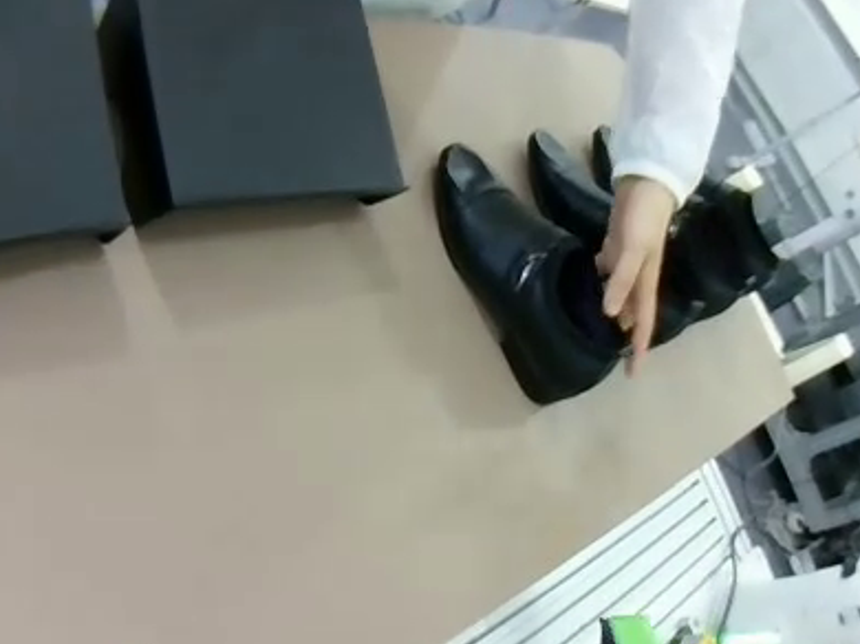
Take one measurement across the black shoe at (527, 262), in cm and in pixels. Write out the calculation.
Real size ≈ 10.4 cm
Edges: (473, 292), (572, 238)
Size in the image = sqrt((572 - 473)^2 + (292 - 238)^2) = 113 px
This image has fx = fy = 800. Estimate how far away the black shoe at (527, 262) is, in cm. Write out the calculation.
Depth = focal length * real size / size in the image = 800 * 10.4 / 113 = 73.6 cm
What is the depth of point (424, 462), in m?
0.642
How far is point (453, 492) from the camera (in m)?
0.647
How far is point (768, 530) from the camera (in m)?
2.491
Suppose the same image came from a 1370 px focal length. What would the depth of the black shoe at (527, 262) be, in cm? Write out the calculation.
Depth = focal length * real size / size in the image = 1370 * 10.4 / 113 = 126.1 cm
